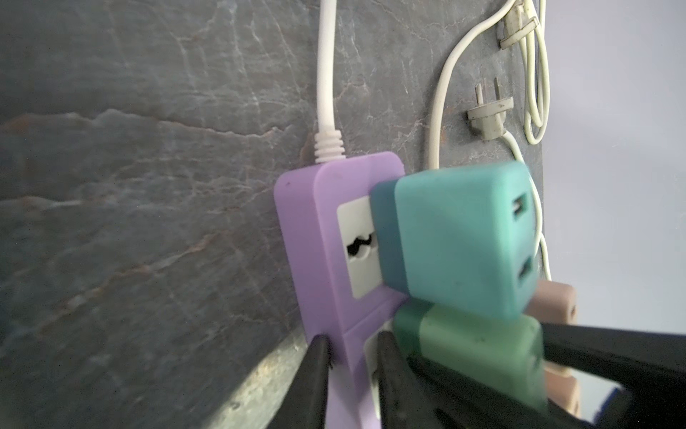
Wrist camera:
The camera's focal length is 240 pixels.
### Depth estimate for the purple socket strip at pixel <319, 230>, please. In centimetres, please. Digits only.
7.9

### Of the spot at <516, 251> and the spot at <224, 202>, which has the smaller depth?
spot at <516, 251>

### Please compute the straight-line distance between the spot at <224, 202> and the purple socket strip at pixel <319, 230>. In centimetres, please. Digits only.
3.8

